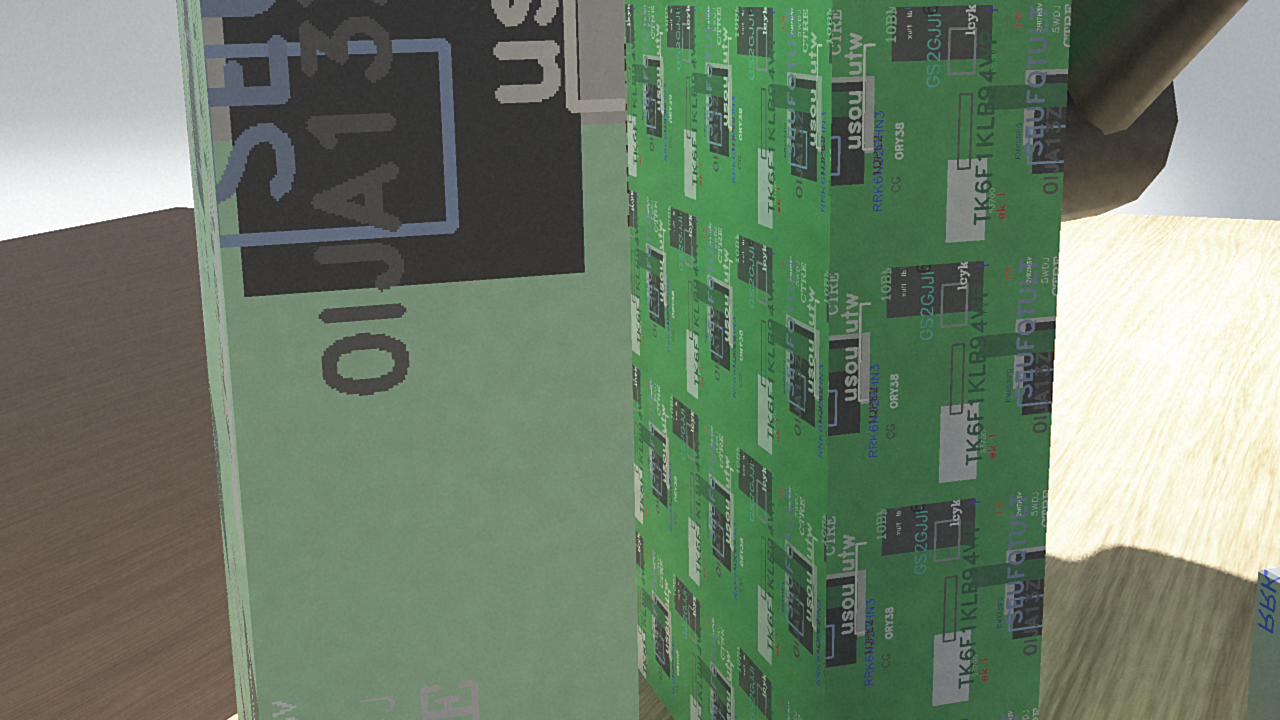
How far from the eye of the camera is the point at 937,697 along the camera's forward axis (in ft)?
1.136

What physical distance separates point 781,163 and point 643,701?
19.7 centimetres

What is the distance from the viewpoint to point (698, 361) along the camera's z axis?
0.402m

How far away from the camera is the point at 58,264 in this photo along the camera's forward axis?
202.13 inches

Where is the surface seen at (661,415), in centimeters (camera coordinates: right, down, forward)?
(0.6, 1.6, 43.8)

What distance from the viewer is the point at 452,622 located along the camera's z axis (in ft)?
0.691

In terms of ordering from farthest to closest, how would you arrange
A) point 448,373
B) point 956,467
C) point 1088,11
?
point 1088,11 → point 956,467 → point 448,373

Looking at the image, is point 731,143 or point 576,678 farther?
point 731,143

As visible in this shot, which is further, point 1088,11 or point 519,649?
point 1088,11

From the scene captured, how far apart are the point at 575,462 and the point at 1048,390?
160 millimetres

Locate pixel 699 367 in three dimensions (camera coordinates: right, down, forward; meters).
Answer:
(0.015, 0.002, 0.402)

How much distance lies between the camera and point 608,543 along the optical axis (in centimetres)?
21.5

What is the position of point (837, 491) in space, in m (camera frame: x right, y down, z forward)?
(0.042, 0.028, 0.327)

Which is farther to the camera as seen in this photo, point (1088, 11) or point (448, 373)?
point (1088, 11)

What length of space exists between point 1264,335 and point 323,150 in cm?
83.9

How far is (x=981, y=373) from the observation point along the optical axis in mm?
331

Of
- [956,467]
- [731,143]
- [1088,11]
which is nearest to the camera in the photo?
[956,467]

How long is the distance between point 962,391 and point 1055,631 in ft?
0.684

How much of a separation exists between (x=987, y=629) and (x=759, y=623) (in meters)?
0.056

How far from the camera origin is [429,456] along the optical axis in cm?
20.4

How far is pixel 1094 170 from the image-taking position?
56.5 cm

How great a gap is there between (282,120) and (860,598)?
19.0 cm

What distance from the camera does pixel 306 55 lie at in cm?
18.9
